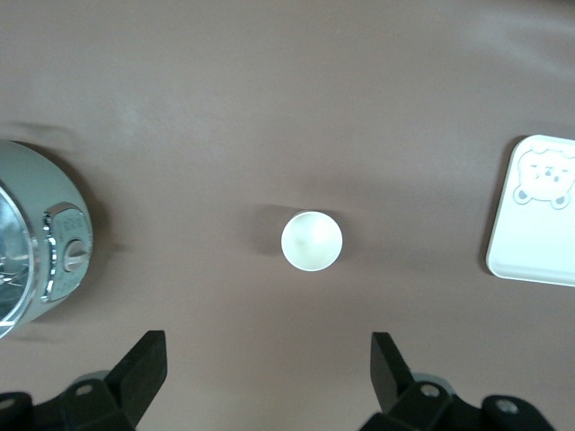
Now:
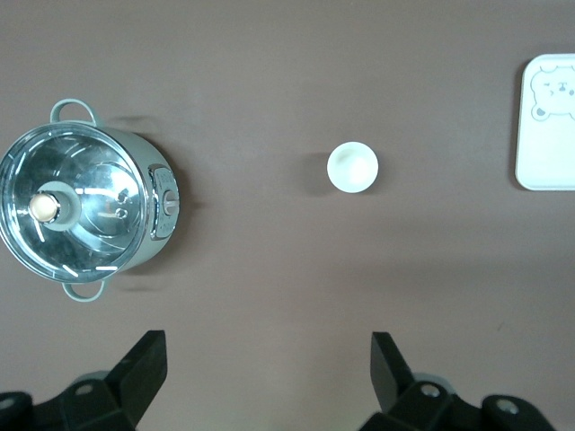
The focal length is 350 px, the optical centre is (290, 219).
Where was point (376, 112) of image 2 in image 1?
[348, 168]
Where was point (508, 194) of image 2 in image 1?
[475, 277]
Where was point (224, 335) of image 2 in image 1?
hidden
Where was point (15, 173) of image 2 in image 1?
out of view
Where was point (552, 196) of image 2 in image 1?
[517, 284]
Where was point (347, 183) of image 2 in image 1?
[302, 260]
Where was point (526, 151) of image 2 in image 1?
[500, 235]
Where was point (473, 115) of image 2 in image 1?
[453, 187]
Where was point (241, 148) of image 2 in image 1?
[180, 186]
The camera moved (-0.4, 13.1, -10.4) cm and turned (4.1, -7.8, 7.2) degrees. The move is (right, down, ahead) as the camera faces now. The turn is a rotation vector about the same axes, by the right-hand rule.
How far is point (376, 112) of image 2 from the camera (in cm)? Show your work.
In image 1: (348, 168)
Lens distortion: small
Corrected for the turn = (348, 168) rotated by (-4.1, 7.8, -7.2) degrees = (392, 182)
Disparity in y = 182 − 112 = 70 px
Pixels from centre = 182 − 219 = -37 px
Depth = (focal length × move down − pixels from centre × move ahead) ÷ disparity = (350 × 13.1 − (-37) × (-10.4)) ÷ 70 = (4585 − 384.8) ÷ 70 = 4200.2 ÷ 70 = 60.0 cm
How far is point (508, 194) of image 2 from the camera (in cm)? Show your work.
In image 1: (475, 277)
Lens distortion: small
Corrected for the turn = (475, 277) rotated by (-4.1, 7.8, -7.2) degrees = (552, 280)
Disparity in y = 280 − 194 = 86 px
Pixels from centre = 280 − 219 = 61 px
Depth = (focal length × move down − pixels from centre × move ahead) ÷ disparity = (350 × 13.1 − 61 × (-10.4)) ÷ 86 = (4585 − (-634.4)) ÷ 86 = 5219.4 ÷ 86 = 60.7 cm
